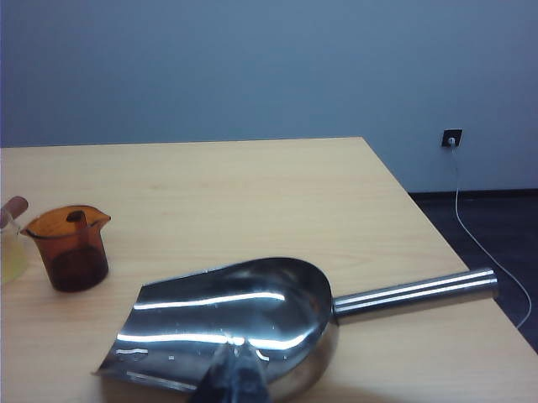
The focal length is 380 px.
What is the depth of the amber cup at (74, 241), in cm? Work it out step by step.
Actual span ≈ 8.1 cm
Edges: (56, 208), (98, 283)
Span in the image = √((98 − 56)² + (283 − 208)²) = 86 px
Depth = focal length × actual span / span in the image = 380 × 8.1 / 86 = 35.8 cm
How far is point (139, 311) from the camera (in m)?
0.31
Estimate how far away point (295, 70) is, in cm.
170.0
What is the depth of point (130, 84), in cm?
164.6
